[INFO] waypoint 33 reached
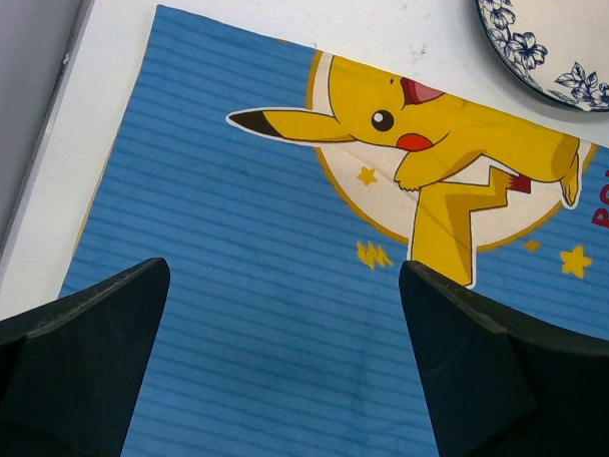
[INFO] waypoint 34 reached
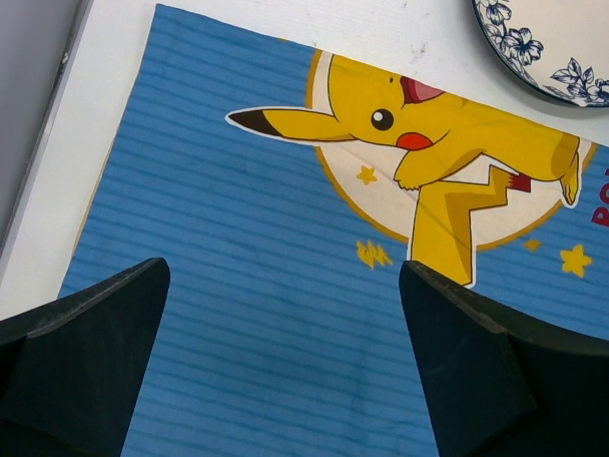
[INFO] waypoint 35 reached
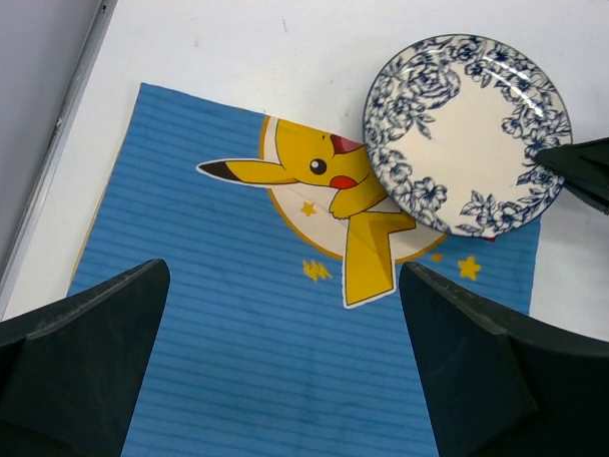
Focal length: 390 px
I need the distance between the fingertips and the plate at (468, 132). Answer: ~326 mm
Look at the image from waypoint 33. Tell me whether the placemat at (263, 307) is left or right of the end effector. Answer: left
